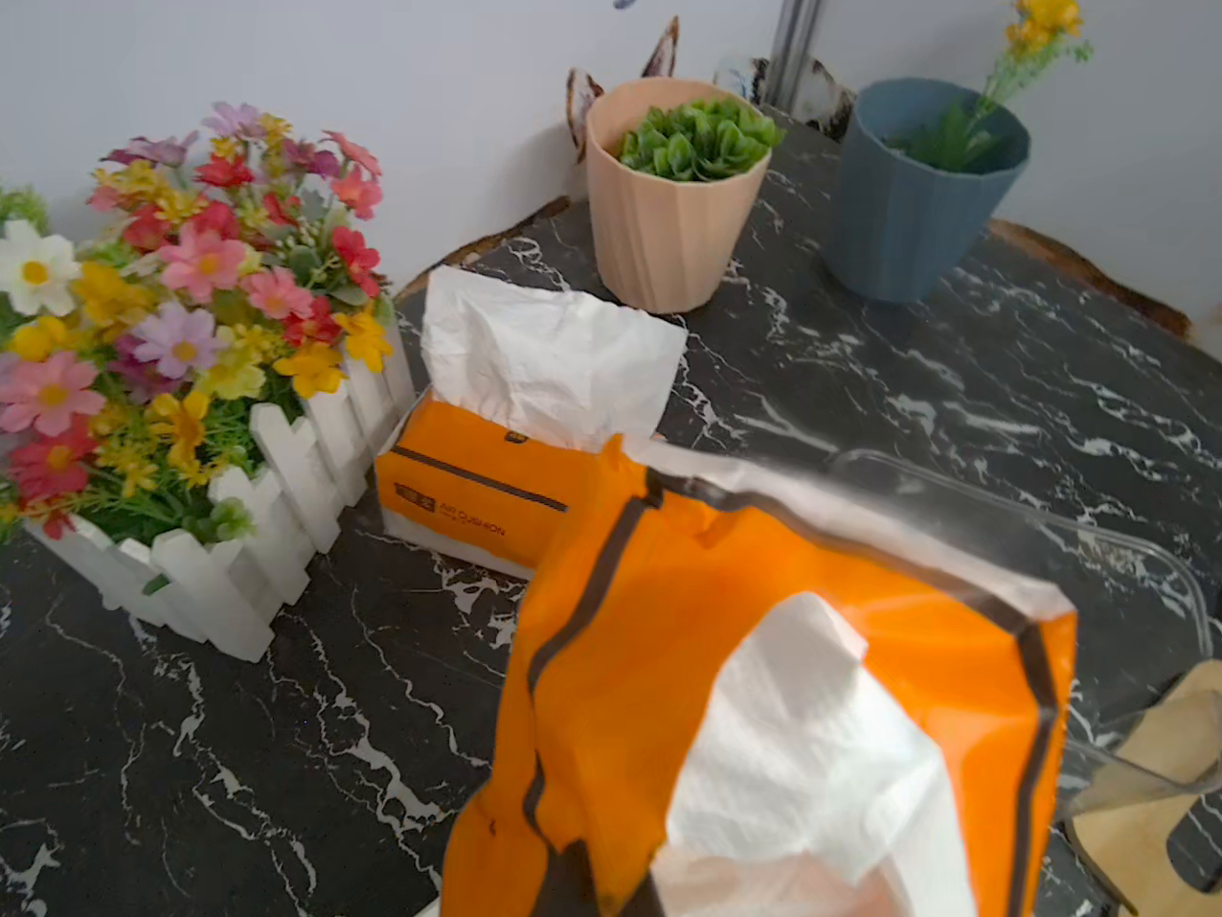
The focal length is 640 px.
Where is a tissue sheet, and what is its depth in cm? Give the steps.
Location: (553, 364)
Endpoints: (423, 323), (666, 400)
Apparent size = sqrt((666 - 423)^2 + (400 - 323)^2) = 255 px
Real size: about 13.7 cm
Depth = focal length * real size / apparent size = 640 * 13.7 / 255 = 34.4 cm
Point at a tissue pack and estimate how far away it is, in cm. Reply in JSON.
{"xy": [476, 488], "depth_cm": 35.7}
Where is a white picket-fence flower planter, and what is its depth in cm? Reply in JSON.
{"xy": [234, 580], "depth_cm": 33.3}
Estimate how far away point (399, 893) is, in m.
0.32
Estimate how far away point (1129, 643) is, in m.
0.41
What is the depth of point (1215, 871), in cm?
34.6
